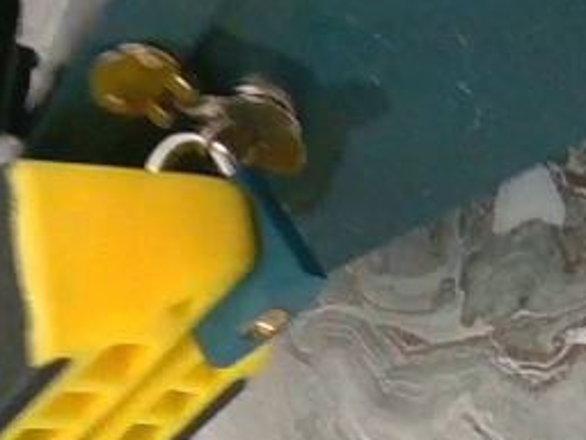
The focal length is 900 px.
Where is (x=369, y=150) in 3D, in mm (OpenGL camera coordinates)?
(13, 11, -158)

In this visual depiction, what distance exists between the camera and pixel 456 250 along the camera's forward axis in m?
0.233

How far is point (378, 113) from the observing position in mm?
149

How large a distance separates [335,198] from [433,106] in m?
0.031

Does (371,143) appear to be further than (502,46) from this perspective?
Yes

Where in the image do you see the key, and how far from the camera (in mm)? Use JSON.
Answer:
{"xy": [266, 129], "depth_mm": 153}

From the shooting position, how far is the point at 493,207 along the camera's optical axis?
22.5 centimetres

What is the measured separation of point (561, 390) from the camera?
0.645 ft

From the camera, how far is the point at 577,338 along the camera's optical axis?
19.6 centimetres

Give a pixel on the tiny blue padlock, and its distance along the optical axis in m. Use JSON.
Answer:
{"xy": [287, 266], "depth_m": 0.141}

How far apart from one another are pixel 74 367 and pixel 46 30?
0.538 metres

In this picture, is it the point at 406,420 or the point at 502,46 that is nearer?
the point at 502,46

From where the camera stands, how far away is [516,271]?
0.703 ft

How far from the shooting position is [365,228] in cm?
17.9

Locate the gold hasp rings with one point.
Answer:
(136, 83)

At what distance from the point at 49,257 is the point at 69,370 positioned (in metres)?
0.018

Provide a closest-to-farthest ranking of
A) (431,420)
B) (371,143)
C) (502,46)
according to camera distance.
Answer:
(502,46) → (371,143) → (431,420)

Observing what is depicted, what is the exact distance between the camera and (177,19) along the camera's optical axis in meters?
0.137

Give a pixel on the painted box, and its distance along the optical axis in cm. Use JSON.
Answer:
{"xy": [548, 3], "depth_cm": 12.7}

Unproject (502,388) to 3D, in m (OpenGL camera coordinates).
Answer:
(0.048, -0.039, -0.212)

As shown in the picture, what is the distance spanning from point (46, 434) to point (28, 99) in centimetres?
8.9
